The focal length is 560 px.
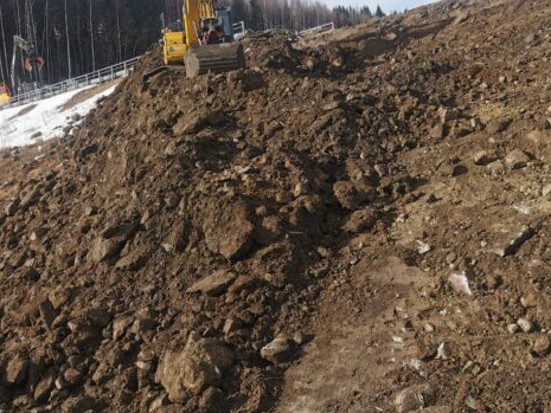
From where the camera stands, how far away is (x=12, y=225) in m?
9.54

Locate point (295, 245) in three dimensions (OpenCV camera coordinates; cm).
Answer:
(23, 44, 654)

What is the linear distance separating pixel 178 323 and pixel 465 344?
2.83 m

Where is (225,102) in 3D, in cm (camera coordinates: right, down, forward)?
(-92, -194, 1024)

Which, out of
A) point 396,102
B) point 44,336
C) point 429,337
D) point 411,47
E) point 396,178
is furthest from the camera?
point 411,47

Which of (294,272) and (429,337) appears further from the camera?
(294,272)

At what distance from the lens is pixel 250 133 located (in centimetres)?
909

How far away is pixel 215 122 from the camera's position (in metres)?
9.48

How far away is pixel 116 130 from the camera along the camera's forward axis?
37.7 ft

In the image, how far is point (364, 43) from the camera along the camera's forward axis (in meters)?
14.7

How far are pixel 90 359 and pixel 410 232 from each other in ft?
12.3

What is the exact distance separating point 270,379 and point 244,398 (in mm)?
302

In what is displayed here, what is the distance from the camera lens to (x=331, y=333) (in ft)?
18.7

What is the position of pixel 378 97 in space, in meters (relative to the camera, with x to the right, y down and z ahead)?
(1.76, -1.87, 9.44)

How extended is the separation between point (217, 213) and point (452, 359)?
322cm

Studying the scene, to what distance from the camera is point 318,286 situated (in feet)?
20.4

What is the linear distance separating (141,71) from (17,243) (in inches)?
290

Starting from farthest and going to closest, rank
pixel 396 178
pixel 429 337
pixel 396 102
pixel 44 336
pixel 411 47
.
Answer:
pixel 411 47, pixel 396 102, pixel 396 178, pixel 44 336, pixel 429 337

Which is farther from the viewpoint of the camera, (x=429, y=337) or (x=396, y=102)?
(x=396, y=102)

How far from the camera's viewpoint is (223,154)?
8499 mm

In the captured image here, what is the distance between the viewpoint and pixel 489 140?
7625mm

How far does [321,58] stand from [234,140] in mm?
4613

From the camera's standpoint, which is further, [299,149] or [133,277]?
[299,149]
